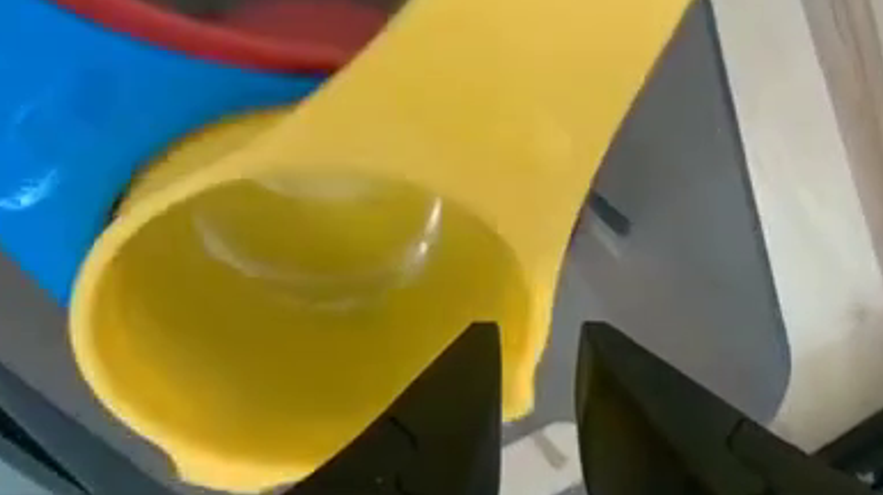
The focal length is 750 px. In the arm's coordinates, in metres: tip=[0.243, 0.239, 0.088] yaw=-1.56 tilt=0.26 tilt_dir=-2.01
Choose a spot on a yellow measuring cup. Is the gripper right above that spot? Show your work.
Yellow measuring cup: pixel (347, 285)
Spot straight below the gripper: (429, 138)
Error right in the picture ≈ -0.025 m
Error up in the picture ≈ -0.014 m
Picture right, in the arm's axes = (cos(yaw), sin(yaw)) = (cos(-1.56), sin(-1.56)) = (0.011, -1.000)
Picture up, in the arm's axes = (-sin(yaw), cos(yaw)) = (1.000, 0.011)
Move = error right * picture right + error up * picture up = -0.025 * (0.011, -1.000) + (-0.014) * (1.000, 0.011) = (-0.014, 0.025) m
Goal = tip + move = (0.243, 0.239) + (-0.014, 0.025) = (0.229, 0.264) m
Length of the move = sqrt((-0.014)^2 + 0.025^2) = 0.029 m
Lined up (within 0.02 m)? 0.029 >= 0.02, so no
